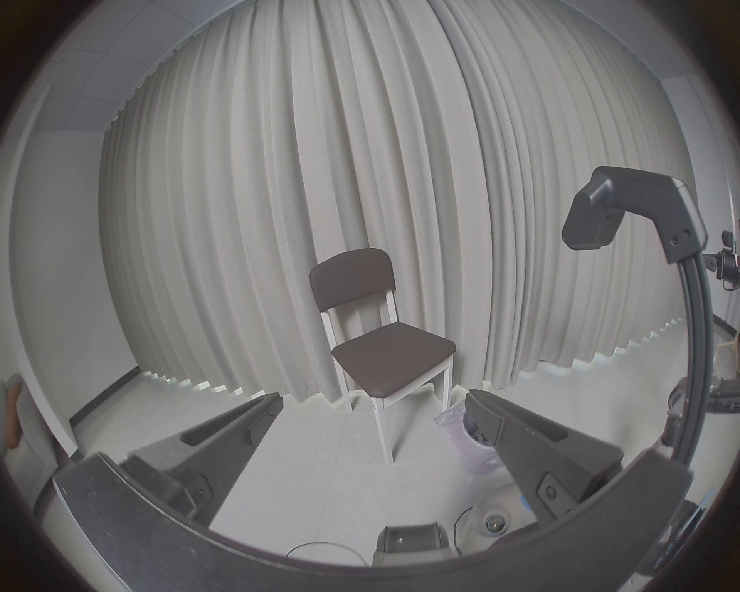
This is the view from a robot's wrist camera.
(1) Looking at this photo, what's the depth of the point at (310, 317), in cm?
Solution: 91 centimetres
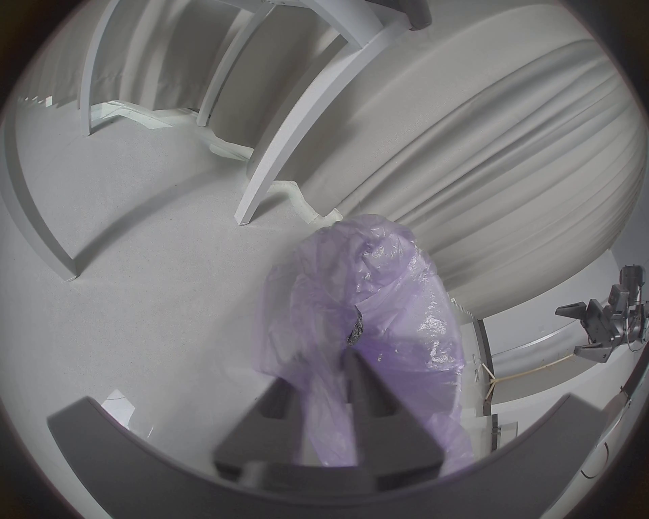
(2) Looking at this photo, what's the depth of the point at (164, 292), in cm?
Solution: 21 centimetres
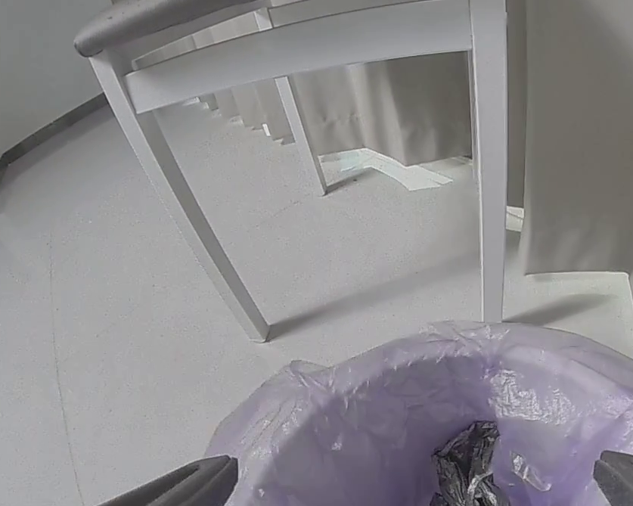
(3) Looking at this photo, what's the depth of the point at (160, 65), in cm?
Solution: 32 centimetres
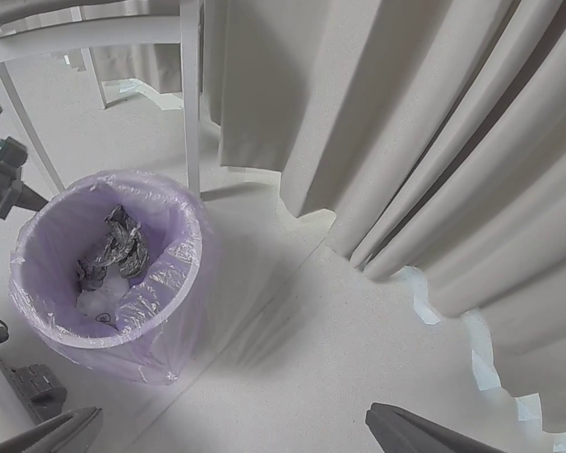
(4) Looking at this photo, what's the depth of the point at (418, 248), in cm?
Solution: 50 centimetres
